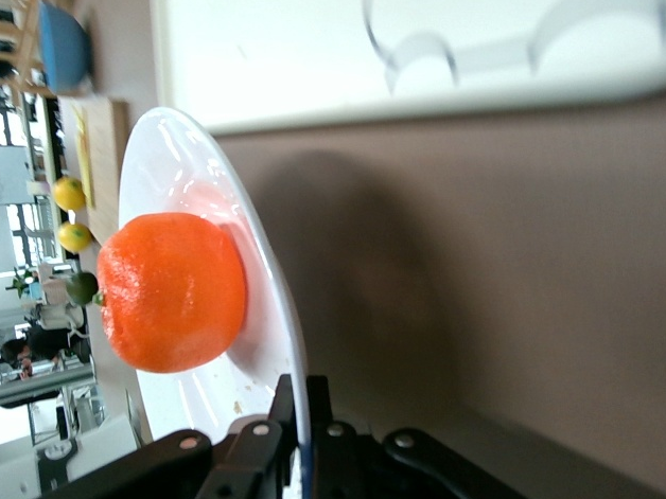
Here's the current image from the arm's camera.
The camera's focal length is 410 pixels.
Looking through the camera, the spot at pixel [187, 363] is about 0.186 metres away.
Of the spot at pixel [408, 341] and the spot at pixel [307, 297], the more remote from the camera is the spot at pixel [307, 297].
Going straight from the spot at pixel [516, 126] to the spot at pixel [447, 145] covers 0.025 metres.
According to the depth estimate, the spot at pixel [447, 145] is 0.138 metres from the camera.
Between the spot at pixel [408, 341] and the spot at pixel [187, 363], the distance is 0.100 metres.
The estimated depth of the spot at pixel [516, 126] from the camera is 0.118 metres.
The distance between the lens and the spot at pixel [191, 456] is 0.104 metres.
